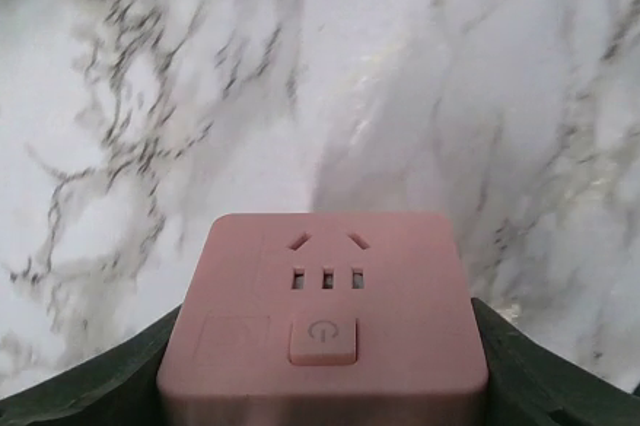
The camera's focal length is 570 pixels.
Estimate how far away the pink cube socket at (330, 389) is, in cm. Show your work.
True size ≈ 5.5 cm
Endpoints: (161, 392), (484, 388)
Size in pixels = √((484 - 161)² + (392 - 388)²) = 323 px
Depth = focal length × true size / size in pixels = 570 × 5.5 / 323 = 9.7 cm
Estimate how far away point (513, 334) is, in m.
0.111
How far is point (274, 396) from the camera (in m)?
0.096
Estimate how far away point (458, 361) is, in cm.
10.1
